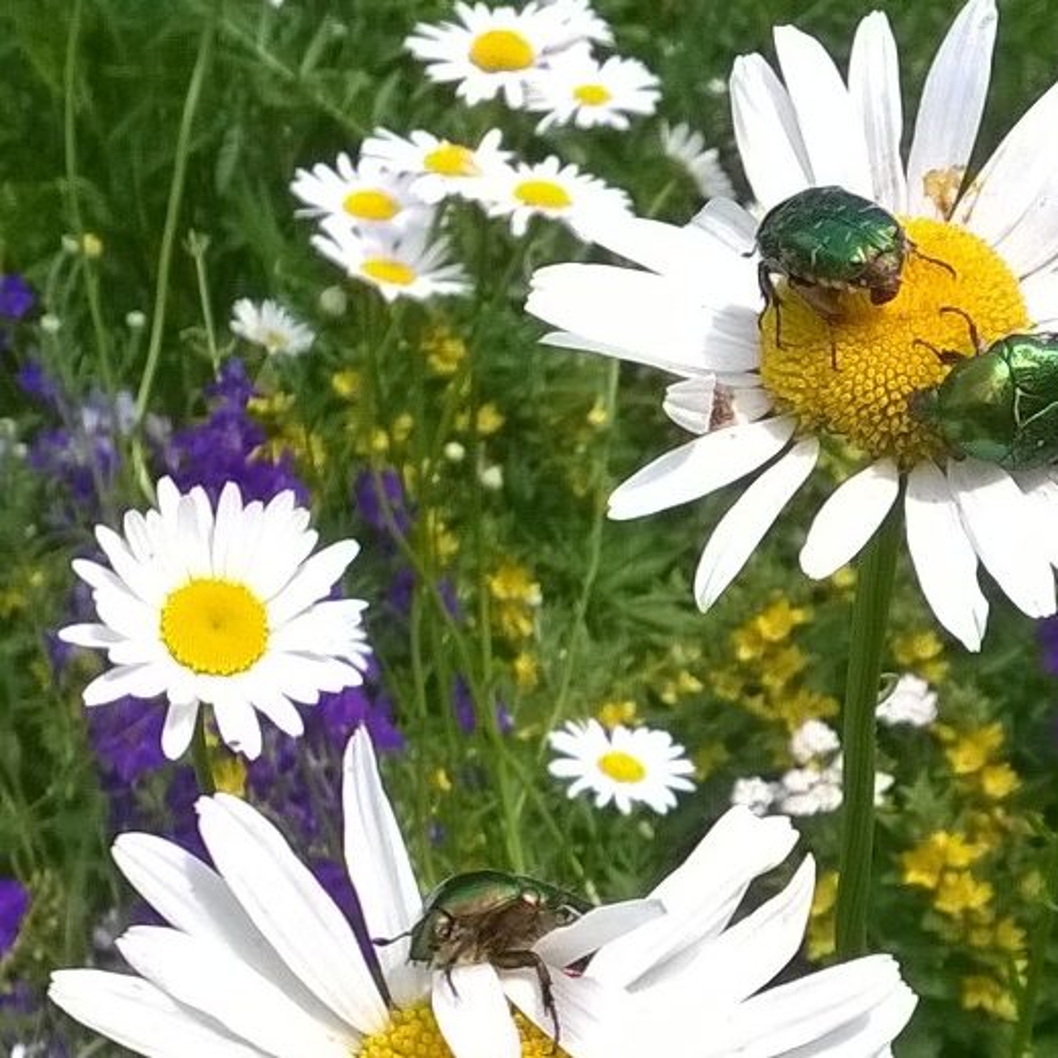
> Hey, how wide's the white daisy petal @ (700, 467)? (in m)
0.004 m
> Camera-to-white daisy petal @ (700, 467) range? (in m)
0.196 m
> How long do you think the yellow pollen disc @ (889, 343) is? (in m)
0.021 m
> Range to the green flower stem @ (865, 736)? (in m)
0.197 m
